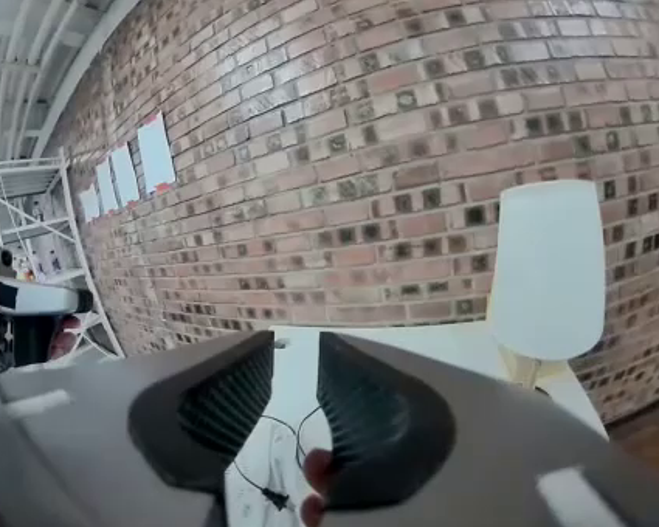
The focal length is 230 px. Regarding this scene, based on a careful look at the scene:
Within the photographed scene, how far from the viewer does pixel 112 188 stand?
88.0 centimetres

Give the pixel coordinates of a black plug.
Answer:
(272, 496)

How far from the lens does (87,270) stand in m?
1.233

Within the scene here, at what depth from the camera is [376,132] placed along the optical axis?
1.663ft

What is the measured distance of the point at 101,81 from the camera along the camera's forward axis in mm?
668

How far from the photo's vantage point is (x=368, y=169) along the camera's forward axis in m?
0.547

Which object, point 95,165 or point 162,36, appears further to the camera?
point 95,165

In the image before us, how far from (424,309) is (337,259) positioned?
0.910 feet

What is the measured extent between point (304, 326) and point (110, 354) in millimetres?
2176

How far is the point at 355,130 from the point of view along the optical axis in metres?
0.517

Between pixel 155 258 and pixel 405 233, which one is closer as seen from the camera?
pixel 405 233

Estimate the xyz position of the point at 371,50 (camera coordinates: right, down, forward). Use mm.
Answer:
(121, -512, 426)

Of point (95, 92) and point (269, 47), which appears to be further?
point (95, 92)

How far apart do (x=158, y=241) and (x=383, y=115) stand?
101.2 centimetres

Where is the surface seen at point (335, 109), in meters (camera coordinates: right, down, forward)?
(0.024, -0.385, 0.507)

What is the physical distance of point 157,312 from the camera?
1.070m

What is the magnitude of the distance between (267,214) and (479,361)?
0.664 m

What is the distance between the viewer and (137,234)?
3.013 ft
